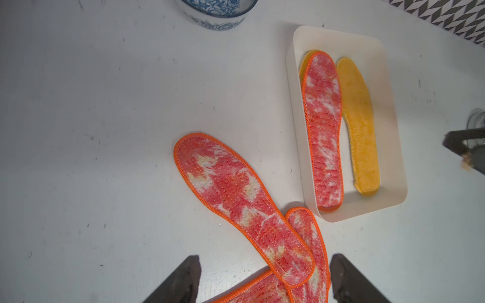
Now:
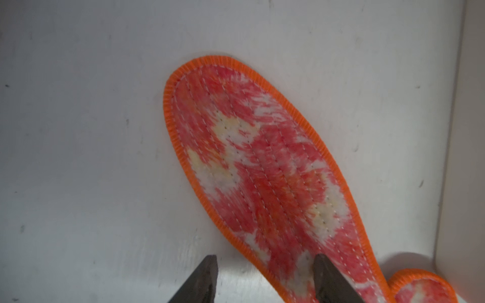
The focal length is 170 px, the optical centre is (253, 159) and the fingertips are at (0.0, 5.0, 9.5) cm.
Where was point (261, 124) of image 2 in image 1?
[217, 157]
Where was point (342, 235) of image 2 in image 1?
[259, 196]
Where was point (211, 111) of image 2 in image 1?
[195, 155]
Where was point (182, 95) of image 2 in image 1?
[182, 151]
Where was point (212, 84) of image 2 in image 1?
[194, 144]
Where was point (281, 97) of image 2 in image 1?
[224, 145]
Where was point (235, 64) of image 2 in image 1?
[203, 135]
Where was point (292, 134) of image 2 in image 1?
[231, 159]
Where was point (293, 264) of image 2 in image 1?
[241, 213]
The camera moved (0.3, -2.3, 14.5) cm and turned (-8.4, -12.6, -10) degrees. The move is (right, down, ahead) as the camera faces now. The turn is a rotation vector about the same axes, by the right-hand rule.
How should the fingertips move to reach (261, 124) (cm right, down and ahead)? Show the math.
In image 1: (217, 157)
Lens distortion: small
With the camera's turn undone = (217, 157) rotated by (8.4, 12.6, 10) degrees = (258, 129)
Shift in y = 129 - 124 = 5 px, too small to triangulate
Depth by eye ~ 10.0 cm
Right of the camera ~ 0.4 cm
Down from the camera ~ -1.9 cm
Offset = (right, down, depth) - fingertips = (0.4, -1.9, 10.0) - (0.0, 5.0, 9.5) = (0.4, -6.9, 0.5) cm
Between the fingers? no
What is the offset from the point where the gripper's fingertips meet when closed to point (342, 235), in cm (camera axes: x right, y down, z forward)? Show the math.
In image 1: (259, 196)
Lens distortion: small
With the camera's turn undone = (259, 196) rotated by (8.4, 12.6, 10) degrees = (292, 175)
Shift in y = 175 - 235 = -60 px
Pixels from centre = 175 - 159 = 16 px
Depth = (focal length * move down - pixels from centre * move ahead) / shift = (170 * (-2.3) - 16 * 14.5) / (-60) = (-391 - 232) / (-60) = -623 / (-60) = 10.4 cm
Right of the camera ~ 5.4 cm
Down from the camera ~ 4.3 cm
Offset = (right, down, depth) - fingertips = (5.4, 4.3, 10.4) - (0.0, 5.0, 9.5) = (5.4, -0.7, 0.9) cm
Between the fingers? no
